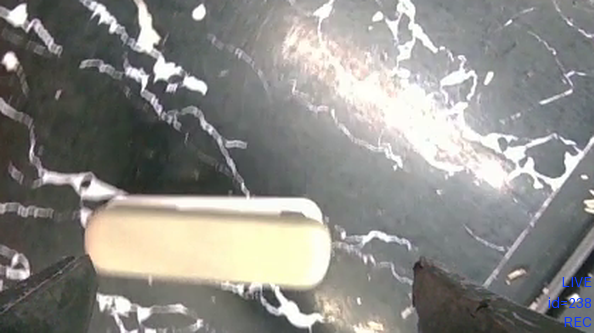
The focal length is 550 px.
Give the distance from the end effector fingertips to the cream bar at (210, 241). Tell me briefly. The fingertips are 7.8cm from the cream bar at (210, 241).
